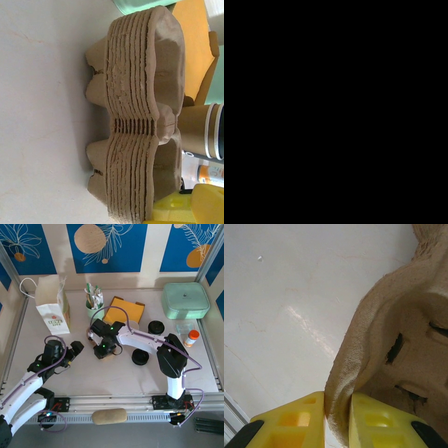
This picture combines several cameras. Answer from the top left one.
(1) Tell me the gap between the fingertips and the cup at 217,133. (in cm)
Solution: Around 25.6 centimetres, I'd say.
